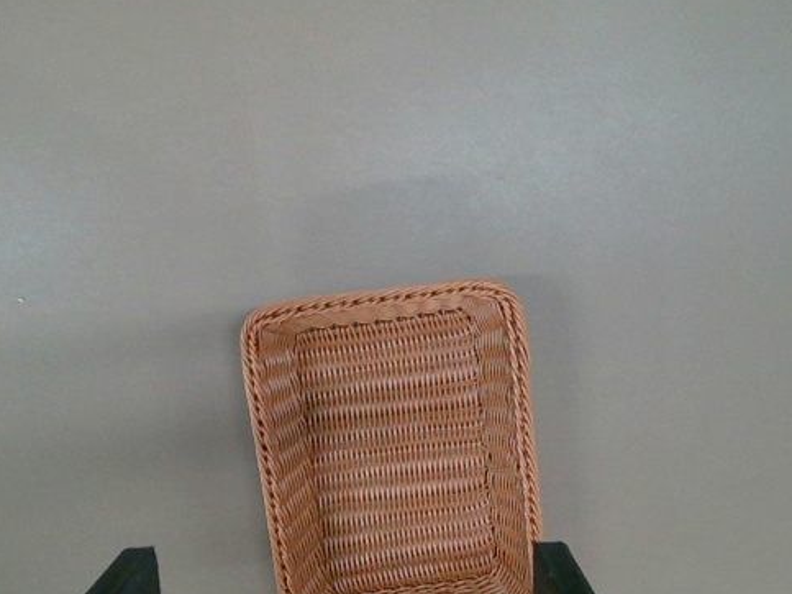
- In 3D, how far are the fingertips from the basket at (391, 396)? A rough figure will do. Say it as you would aloud.
- forty-four centimetres
